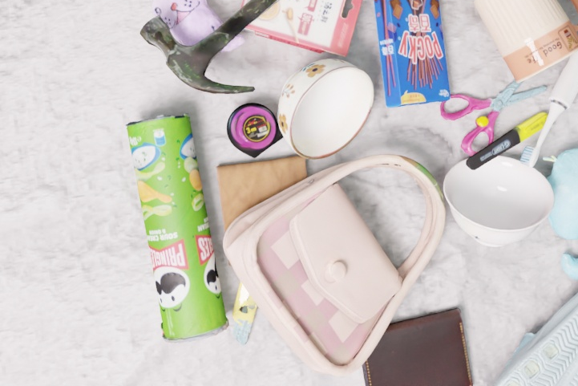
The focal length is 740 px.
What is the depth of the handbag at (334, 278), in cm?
79.1
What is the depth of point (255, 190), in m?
0.814
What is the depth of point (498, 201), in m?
0.783
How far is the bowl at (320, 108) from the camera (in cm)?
80.1
